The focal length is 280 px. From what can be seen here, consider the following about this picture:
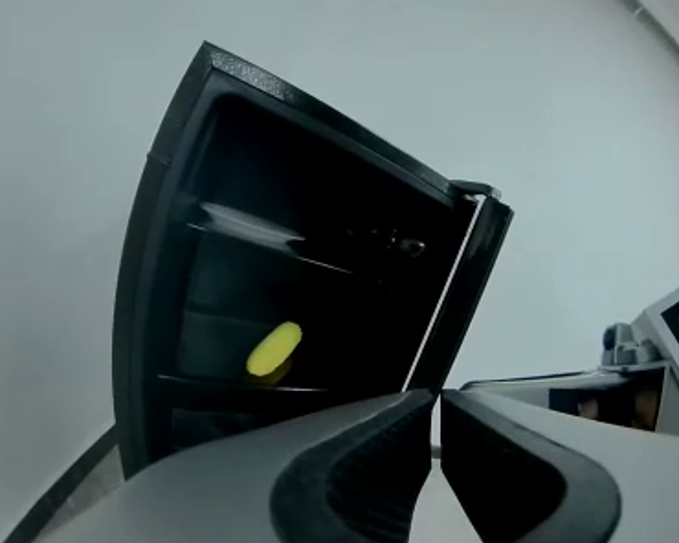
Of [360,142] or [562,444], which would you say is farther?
[360,142]

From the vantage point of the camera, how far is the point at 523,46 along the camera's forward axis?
76.2 cm

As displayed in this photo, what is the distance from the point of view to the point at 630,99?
0.699 metres

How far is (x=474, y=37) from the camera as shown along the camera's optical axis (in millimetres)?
790

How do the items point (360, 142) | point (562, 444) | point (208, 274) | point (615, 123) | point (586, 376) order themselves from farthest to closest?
1. point (615, 123)
2. point (208, 274)
3. point (360, 142)
4. point (586, 376)
5. point (562, 444)

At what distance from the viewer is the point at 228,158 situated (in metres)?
0.345

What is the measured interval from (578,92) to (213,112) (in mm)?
1386

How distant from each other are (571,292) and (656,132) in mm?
1038

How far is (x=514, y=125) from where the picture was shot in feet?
2.744

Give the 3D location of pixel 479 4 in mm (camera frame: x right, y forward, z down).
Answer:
(482, 754, -1124)

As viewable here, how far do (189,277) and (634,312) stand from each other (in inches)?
70.49

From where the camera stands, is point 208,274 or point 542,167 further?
point 542,167

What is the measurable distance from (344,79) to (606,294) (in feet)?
4.853

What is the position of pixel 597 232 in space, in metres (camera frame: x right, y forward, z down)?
(1.106, 0.853, -0.165)

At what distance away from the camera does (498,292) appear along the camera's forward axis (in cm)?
95.9

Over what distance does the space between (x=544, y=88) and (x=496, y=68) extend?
0.232 metres

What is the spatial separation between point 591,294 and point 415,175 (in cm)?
120.4

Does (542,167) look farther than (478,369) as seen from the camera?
No

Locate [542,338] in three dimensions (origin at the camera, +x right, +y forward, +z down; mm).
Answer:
(849, 966, 315)

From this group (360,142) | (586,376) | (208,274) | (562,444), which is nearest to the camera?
(562,444)

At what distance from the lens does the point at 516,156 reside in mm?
858

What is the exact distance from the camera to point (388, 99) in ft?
2.897

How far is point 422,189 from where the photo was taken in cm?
33.2
